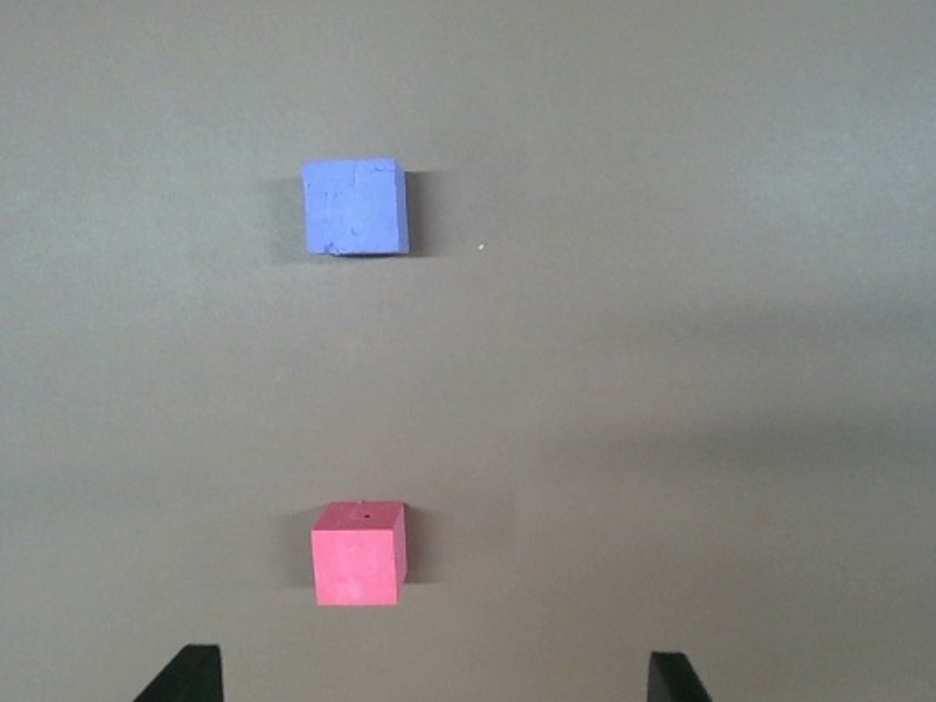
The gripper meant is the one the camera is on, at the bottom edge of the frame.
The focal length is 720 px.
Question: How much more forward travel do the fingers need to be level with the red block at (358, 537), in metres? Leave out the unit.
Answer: 0.351

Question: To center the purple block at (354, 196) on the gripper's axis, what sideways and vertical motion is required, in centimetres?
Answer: left 7.3, up 18.0

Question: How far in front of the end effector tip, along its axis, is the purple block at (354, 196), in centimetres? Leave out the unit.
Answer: 32.2

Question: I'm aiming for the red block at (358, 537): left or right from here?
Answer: left

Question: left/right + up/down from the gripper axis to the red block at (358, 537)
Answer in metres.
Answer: left 0.079, down 0.053

